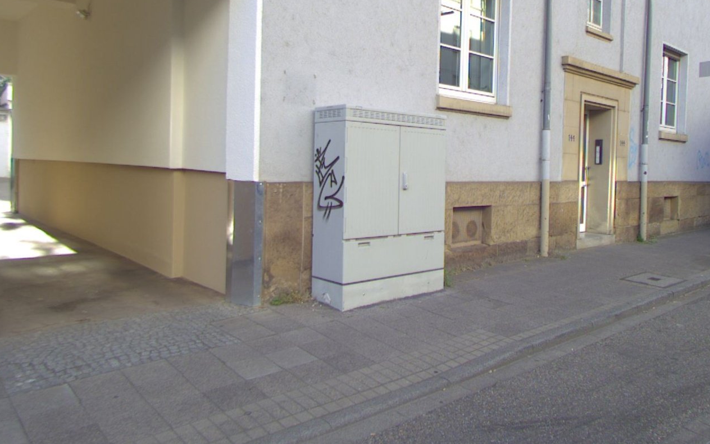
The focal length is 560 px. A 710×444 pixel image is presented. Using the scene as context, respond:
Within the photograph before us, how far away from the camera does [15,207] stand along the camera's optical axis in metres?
13.2

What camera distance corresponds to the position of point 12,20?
1259 cm

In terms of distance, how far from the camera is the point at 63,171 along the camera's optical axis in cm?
1017

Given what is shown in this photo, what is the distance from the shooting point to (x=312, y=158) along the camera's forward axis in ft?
18.2

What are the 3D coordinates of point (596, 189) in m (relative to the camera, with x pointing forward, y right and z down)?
(9.94, 4.43, -0.57)

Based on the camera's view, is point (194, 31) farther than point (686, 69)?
No

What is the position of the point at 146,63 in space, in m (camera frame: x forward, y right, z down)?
(6.81, -2.52, -1.85)

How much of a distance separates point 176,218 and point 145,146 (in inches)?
41.8

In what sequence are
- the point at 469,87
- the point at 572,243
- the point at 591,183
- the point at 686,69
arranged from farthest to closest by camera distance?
1. the point at 686,69
2. the point at 591,183
3. the point at 572,243
4. the point at 469,87

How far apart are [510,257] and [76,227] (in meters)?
7.01

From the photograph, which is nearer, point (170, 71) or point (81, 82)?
point (170, 71)

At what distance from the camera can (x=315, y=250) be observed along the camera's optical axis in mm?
5539

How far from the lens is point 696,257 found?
8286mm

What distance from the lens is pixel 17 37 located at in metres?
12.6

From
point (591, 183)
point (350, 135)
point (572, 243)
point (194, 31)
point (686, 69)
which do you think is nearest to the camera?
point (350, 135)

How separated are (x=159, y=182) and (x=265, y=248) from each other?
231cm

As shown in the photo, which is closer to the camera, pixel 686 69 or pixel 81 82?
pixel 81 82

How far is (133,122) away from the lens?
7214mm

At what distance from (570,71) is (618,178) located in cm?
241

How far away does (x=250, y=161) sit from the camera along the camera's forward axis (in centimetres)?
520

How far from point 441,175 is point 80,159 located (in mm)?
5940

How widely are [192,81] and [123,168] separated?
7.48 ft

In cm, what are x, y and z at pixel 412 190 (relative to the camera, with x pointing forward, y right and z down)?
(565, 59, -31)
